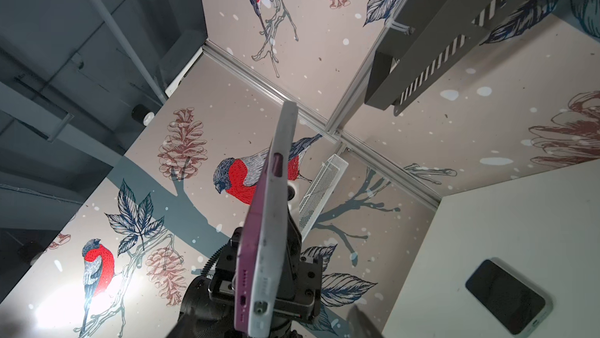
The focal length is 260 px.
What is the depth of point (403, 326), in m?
0.661
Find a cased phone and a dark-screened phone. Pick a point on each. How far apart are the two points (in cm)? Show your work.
Cased phone: pixel (277, 170), depth ≈ 13.5 cm
Dark-screened phone: pixel (506, 296), depth ≈ 45.1 cm
Gap in the image plane ≈ 44.8 cm
Depth gap = 45.1 − 13.5 = 31.6 cm
Distance = √(gap in the image plane² + depth gap²) = √(44.8² + 31.6²) = 54.8 cm
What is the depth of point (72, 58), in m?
2.563
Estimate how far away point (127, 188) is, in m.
0.845
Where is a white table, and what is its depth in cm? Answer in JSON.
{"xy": [567, 227], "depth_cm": 43.4}
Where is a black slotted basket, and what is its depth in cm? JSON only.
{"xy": [426, 46], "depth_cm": 31.6}
